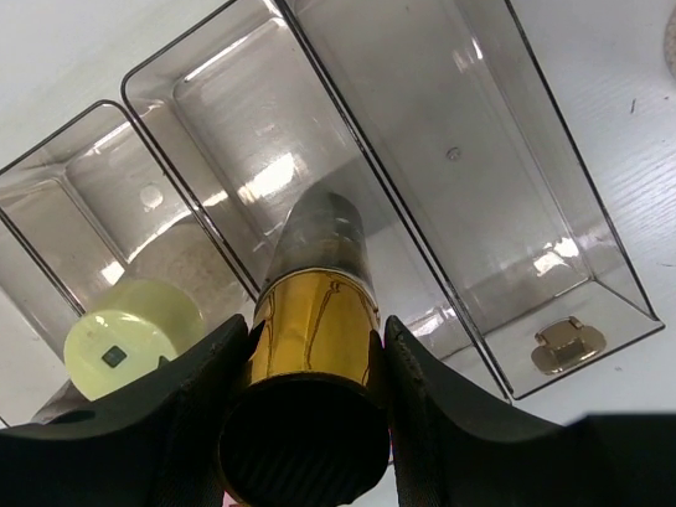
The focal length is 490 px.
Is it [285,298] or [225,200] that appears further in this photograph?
[225,200]

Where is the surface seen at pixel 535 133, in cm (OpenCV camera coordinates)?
(10.8, -6.6, 26.8)

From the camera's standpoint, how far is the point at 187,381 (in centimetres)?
9.2

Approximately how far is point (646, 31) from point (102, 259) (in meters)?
0.327

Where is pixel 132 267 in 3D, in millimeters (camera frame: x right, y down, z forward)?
(-125, 8, 294)

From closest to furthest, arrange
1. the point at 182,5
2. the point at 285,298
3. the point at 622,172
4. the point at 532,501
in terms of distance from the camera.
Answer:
the point at 532,501
the point at 285,298
the point at 182,5
the point at 622,172

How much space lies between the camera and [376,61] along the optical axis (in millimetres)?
259

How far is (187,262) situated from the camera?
0.293 meters

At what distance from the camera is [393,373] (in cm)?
11.5

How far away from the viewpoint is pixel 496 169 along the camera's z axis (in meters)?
0.274

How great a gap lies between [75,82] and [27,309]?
14.5 centimetres

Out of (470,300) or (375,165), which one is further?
(470,300)

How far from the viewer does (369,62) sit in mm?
259

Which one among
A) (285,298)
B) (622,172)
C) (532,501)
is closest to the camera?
(532,501)

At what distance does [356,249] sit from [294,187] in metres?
0.099

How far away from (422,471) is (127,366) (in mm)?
146

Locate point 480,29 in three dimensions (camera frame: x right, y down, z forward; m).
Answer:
(0.074, -0.116, 0.253)

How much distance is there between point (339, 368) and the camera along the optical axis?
10.6cm

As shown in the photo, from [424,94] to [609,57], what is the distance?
9.7 centimetres

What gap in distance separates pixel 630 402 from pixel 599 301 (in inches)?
3.10

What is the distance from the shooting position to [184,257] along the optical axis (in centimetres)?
29.2

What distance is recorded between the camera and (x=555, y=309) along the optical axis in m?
0.294

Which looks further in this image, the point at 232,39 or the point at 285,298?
the point at 232,39
